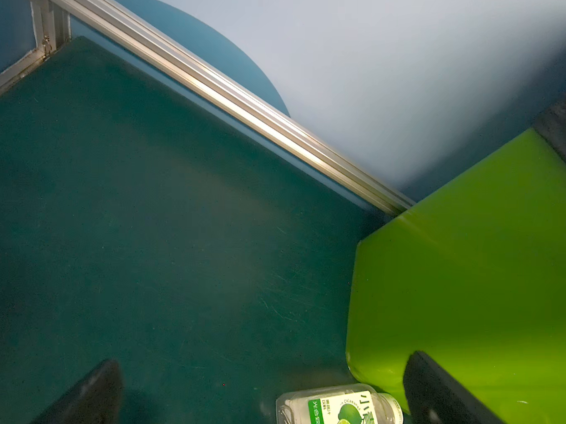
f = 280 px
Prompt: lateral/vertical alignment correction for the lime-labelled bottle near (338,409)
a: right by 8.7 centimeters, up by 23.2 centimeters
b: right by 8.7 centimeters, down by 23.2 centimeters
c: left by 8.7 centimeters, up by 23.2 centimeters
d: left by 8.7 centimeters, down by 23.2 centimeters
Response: b

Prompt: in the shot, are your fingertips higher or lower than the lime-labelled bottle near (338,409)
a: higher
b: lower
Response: a

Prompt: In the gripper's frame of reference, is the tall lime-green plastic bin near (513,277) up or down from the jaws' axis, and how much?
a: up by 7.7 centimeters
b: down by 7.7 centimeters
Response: b

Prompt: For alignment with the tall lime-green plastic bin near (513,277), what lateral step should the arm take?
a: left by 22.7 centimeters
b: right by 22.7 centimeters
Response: b

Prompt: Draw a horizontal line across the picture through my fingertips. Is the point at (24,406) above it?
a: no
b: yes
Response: a

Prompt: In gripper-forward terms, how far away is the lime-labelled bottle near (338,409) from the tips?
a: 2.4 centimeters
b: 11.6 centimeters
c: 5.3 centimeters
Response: b

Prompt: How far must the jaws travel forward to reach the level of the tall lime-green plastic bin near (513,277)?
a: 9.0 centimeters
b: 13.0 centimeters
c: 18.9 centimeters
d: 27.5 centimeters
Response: b

